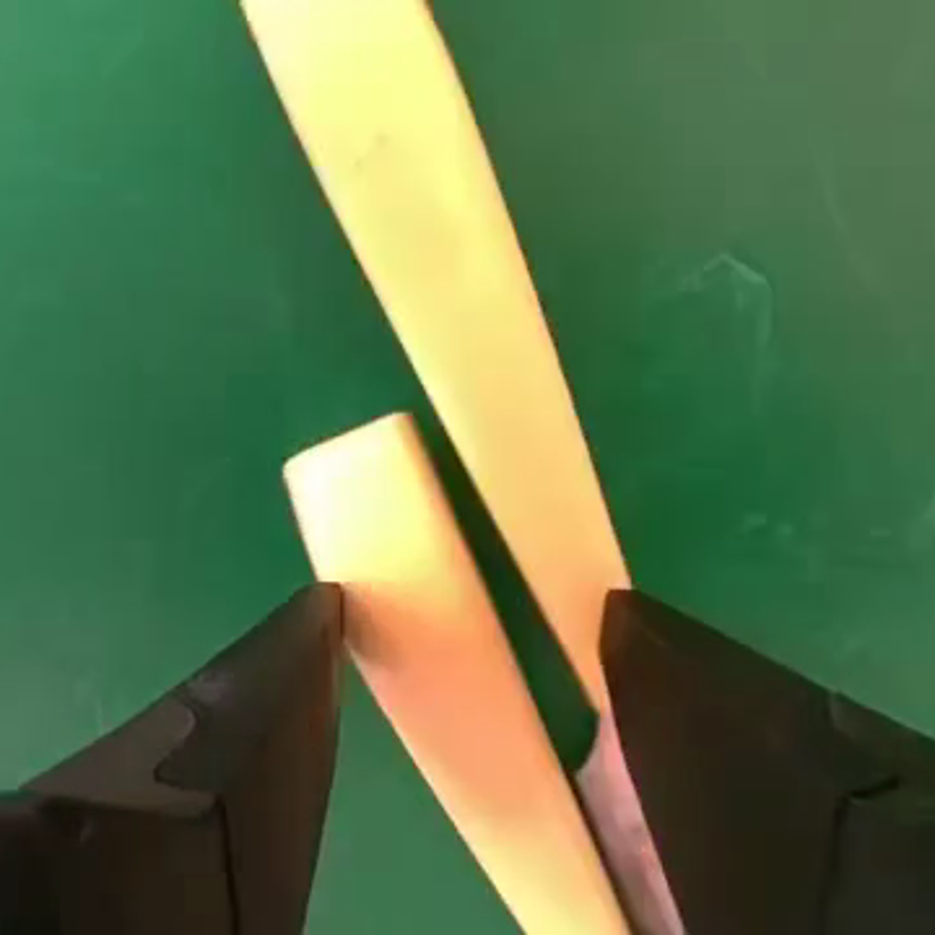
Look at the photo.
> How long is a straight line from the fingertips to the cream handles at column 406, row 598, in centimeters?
1.6
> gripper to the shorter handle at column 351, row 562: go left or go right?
left
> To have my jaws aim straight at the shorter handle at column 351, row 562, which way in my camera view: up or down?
up
